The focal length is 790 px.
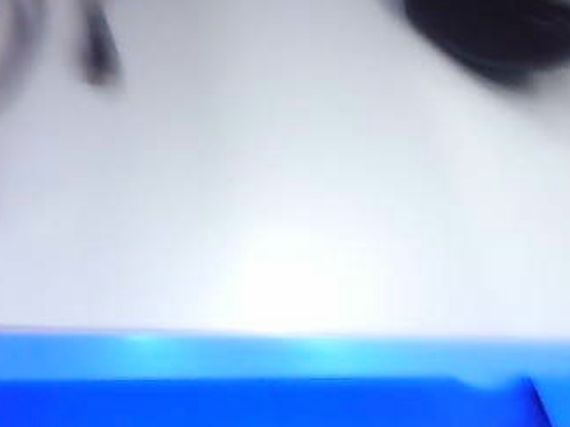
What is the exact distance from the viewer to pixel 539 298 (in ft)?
0.966

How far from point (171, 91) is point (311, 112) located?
0.056 metres

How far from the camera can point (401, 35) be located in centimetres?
39.1

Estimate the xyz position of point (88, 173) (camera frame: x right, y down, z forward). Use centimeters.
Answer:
(-6.4, -1.3, 27.1)

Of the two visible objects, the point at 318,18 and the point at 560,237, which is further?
the point at 318,18

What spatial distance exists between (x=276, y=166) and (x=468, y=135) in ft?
0.333

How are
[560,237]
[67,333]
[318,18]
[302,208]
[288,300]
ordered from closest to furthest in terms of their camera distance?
[67,333] → [288,300] → [302,208] → [560,237] → [318,18]

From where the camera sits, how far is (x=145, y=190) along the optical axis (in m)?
0.273

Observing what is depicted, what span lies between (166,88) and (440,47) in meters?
0.152

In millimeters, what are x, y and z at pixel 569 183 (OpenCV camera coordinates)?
(130, -14, 351)

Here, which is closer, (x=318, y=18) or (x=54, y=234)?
(x=54, y=234)

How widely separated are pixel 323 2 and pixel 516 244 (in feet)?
0.514

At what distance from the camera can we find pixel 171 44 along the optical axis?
33.0cm

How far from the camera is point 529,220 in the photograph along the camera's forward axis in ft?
1.064

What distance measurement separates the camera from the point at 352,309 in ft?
0.867

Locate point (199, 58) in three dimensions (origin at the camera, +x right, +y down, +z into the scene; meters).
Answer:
(-0.034, -0.063, 0.330)

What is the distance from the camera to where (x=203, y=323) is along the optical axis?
24.3cm

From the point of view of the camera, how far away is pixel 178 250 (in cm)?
26.0

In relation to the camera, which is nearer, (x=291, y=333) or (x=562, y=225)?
(x=291, y=333)

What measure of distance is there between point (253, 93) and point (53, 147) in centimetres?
8.5

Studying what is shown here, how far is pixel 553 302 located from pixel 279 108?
133mm

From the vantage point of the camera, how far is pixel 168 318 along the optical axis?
242mm

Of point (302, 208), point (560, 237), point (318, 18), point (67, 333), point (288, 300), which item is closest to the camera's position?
point (67, 333)
